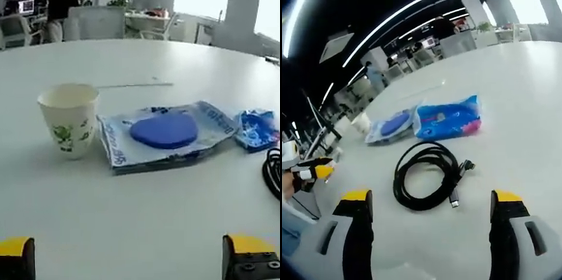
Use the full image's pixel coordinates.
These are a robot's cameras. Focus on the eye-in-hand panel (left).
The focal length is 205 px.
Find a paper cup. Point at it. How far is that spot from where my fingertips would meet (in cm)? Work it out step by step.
Where the fingertips would meet: pixel (125, 227), depth ≈ 12.4 cm
Paper cup: pixel (69, 118), depth ≈ 21.6 cm
Ahead = object depth − fingertip depth = 21.6 − 12.4 = 9.2 cm
Right of the fingertips ≈ -6.3 cm
Down from the fingertips ≈ -8.3 cm
Total distance = √(ahead² + right² + down²) = √(9.2² + (-6.3)² + (-8.3)²) = 13.9 cm
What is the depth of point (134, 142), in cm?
28.5
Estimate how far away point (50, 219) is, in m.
0.19
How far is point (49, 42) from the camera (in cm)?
237.0
